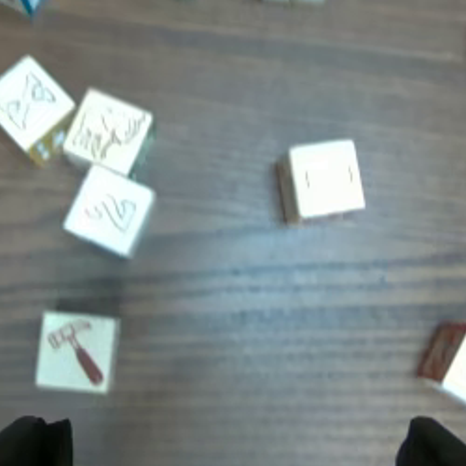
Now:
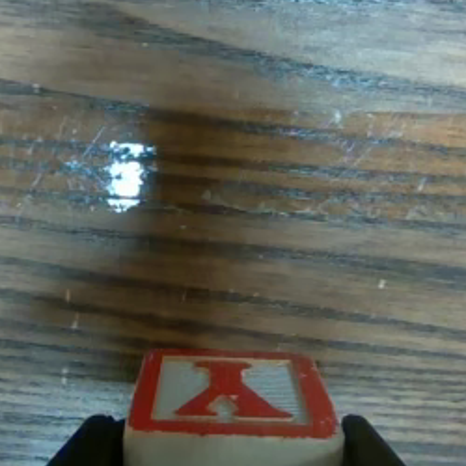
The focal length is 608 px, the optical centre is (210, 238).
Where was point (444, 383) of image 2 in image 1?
out of view
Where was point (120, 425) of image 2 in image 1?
on the gripper
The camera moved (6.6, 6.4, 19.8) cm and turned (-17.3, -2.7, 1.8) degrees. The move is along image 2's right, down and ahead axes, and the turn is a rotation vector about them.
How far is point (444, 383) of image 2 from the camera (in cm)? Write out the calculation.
In image 1: out of view, so can't triangulate
Depth: about 11.1 cm
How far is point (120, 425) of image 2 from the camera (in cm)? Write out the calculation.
In image 1: it moves with the camera, so can't triangulate
Depth: about 9.2 cm
